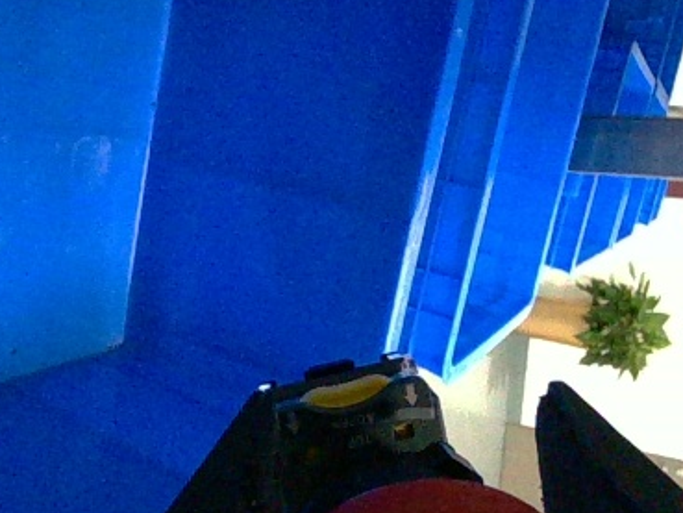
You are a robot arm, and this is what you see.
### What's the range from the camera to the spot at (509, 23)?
0.532m

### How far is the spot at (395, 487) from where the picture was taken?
0.079m

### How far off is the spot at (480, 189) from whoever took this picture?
0.564m

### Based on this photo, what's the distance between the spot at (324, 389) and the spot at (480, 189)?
0.480m

